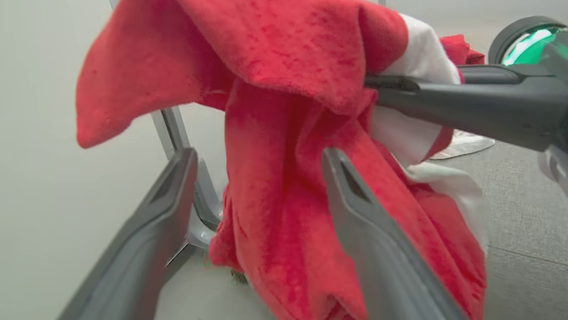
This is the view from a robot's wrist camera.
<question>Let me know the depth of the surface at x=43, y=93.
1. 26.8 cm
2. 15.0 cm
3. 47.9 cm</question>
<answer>3</answer>
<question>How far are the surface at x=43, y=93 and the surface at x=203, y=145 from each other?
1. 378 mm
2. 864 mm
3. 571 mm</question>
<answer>1</answer>
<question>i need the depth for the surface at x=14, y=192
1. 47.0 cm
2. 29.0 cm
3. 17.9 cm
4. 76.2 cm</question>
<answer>1</answer>
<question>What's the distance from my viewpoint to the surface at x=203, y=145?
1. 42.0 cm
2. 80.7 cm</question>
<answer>2</answer>
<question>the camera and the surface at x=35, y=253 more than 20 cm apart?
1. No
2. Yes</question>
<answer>2</answer>
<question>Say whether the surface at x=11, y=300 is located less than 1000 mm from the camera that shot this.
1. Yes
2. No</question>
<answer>1</answer>
